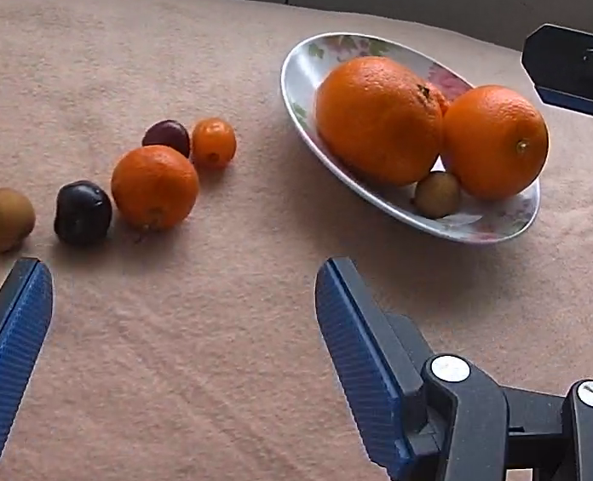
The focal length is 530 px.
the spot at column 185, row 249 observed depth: 224 mm
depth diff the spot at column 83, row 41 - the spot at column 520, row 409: 198 mm
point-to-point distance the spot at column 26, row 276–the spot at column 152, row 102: 196 mm
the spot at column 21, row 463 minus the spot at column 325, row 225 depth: -119 mm
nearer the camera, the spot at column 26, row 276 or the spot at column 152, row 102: The spot at column 26, row 276
